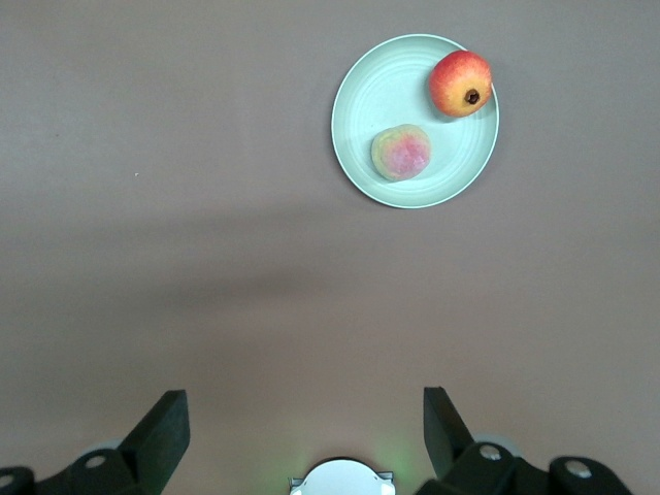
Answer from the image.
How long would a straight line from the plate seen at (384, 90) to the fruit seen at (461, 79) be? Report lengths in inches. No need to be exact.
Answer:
about 4 in
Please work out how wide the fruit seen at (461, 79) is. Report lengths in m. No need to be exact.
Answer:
about 0.07 m
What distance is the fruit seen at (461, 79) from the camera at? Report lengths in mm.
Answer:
about 472 mm
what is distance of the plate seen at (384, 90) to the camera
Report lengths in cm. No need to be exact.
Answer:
about 54 cm
